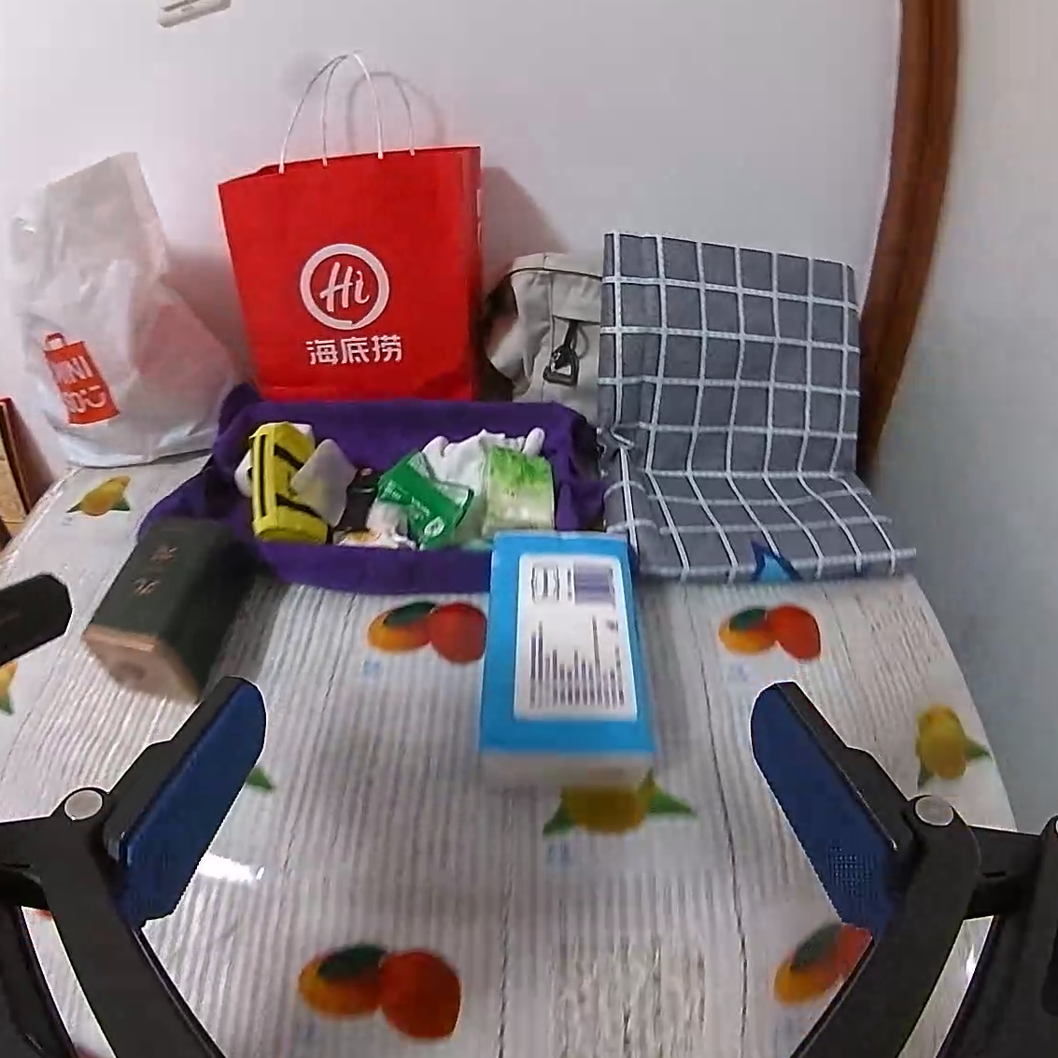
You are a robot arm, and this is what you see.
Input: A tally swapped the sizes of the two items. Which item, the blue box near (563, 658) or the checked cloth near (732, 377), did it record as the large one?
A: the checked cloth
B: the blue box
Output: B
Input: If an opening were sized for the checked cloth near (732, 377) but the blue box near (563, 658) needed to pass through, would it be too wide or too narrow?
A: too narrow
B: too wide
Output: B
